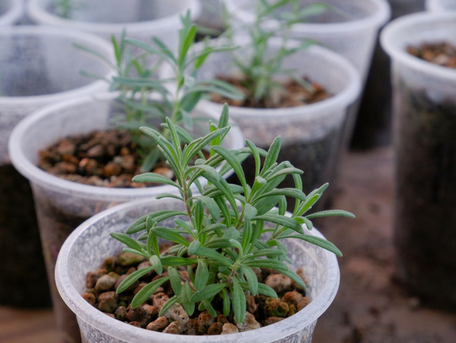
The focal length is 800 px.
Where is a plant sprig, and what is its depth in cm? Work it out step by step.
Location: (220, 223)
Opposite edges: (133, 301), (290, 164)
Span in pixels = √((290 − 133)² + (301 − 164)²) = 208 px
Real span ≈ 6.9 cm
Distance = focal length × real span / span in pixels = 800 × 6.9 / 208 = 26.5 cm
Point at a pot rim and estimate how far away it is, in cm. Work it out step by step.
Location: (79, 187)
Opposite edges: (10, 154), (241, 147)
Span in pixels = √((241 − 10)² + (154 − 147)²) = 231 px
Real span ≈ 9.5 cm
Distance = focal length × real span / span in pixels = 800 × 9.5 / 231 = 32.9 cm
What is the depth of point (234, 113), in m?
0.40
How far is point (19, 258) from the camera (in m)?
0.43
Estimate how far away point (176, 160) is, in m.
0.27
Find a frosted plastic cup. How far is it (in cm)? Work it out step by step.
Location: (298, 121)
Opposite edges: (198, 45), (339, 145)
Span in pixels = √((339 − 198)² + (145 − 45)²) = 173 px
Real span ≈ 9.1 cm
Distance = focal length × real span / span in pixels = 800 × 9.1 / 173 = 42.1 cm
